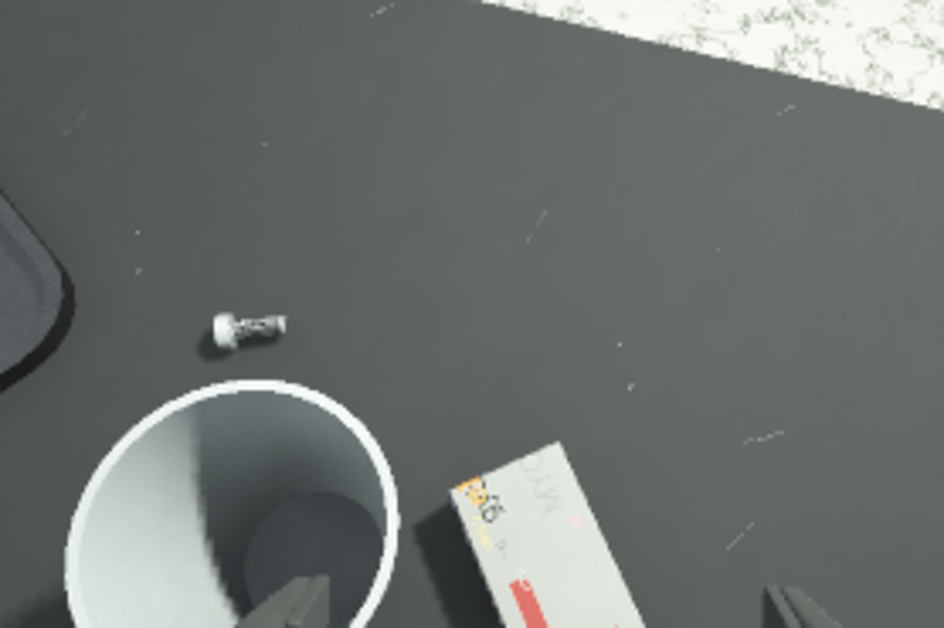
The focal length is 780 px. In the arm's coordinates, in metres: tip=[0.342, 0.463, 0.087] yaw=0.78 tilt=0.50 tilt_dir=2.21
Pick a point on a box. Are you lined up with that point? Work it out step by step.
Box: pixel (565, 612)
Going straight down, the gripper lands at: (513, 611)
Gap right in the image ≈ 0.018 m
Gap up in the image ≈ 0.000 m
Image right, in the arm's axes = (cos(yaw), sin(yaw)) = (cos(0.78), sin(0.78)) = (0.711, 0.703)
Image up, in the arm's axes = (-sin(yaw), cos(yaw)) = (-0.703, 0.711)
Move = gap right × image right + gap up × image up = 0.018 × (0.711, 0.703) + 0.000 × (-0.703, 0.711) = (0.013, 0.013) m
Target = tip + move = (0.342, 0.463) + (0.013, 0.013) = (0.355, 0.476) m
Distance to move = √(0.013² + 0.013²) = 0.018 m
Lined up (within 0.02 m)? 0.018 < 0.02, so yes
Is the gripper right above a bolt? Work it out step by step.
Bolt: pixel (242, 330)
Going straight down, the gripper lands at: (513, 611)
Gap right in the image ≈ -0.119 m
Gap up in the image ≈ 0.108 m
Image right, in the arm's axes = (cos(yaw), sin(yaw)) = (cos(0.78), sin(0.78)) = (0.711, 0.703)
Image up, in the arm's axes = (-sin(yaw), cos(yaw)) = (-0.703, 0.711)
Move = gap right × image right + gap up × image up = -0.119 × (0.711, 0.703) + 0.108 × (-0.703, 0.711) = (-0.161, -0.007) m
Target = tip + move = (0.342, 0.463) + (-0.161, -0.007) = (0.181, 0.456) m
Distance to move = √((-0.161)² + (-0.007)²) = 0.161 m
Lined up (within 0.02 m)? 0.161 ≥ 0.02, so no
